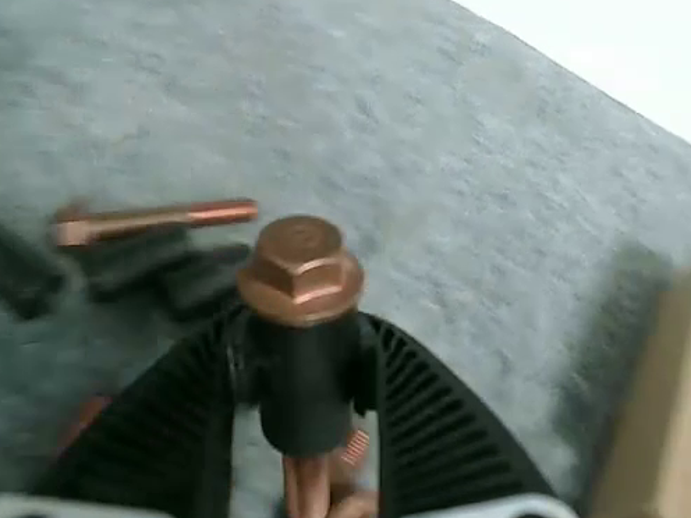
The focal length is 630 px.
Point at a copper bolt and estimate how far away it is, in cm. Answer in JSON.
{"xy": [75, 226], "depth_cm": 20.5}
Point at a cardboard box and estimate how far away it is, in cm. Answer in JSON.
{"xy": [669, 465], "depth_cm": 18.8}
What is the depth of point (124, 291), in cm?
20.2
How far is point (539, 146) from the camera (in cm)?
35.6
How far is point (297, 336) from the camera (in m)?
0.108
